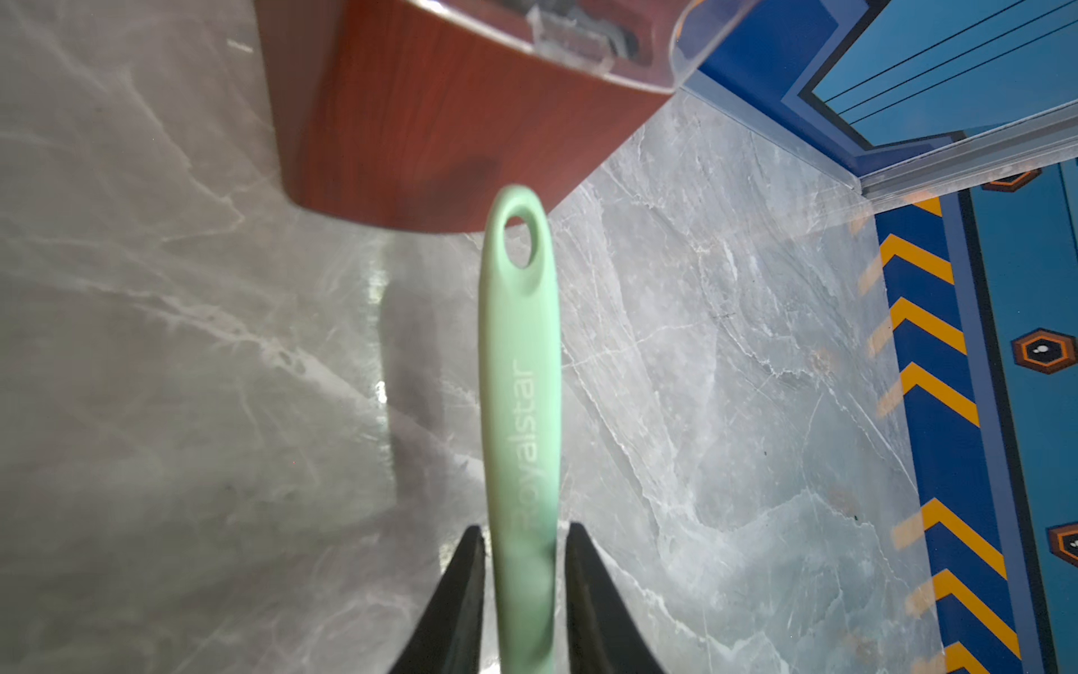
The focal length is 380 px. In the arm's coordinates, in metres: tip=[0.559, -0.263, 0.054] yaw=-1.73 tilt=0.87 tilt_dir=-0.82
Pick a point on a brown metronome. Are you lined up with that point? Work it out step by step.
Brown metronome: pixel (439, 116)
Going straight down, the gripper lands at: (468, 514)
Offset right in the image: about -0.034 m
Offset up in the image: about 0.089 m
Image right, in the arm's axes = (cos(yaw), sin(yaw)) = (cos(-1.73), sin(-1.73)) = (-0.159, -0.987)
Image up, in the arm's axes = (-sin(yaw), cos(yaw)) = (0.987, -0.159)
Move = offset right * image right + offset up * image up = -0.034 * (-0.159, -0.987) + 0.089 * (0.987, -0.159) = (0.093, 0.019) m
New position = tip + move = (0.559, -0.263) + (0.093, 0.019) = (0.652, -0.244) m
Distance to move = sqrt(0.093^2 + 0.019^2) = 0.095 m
Lined up (within 0.02 m)? 0.095 >= 0.02, so no
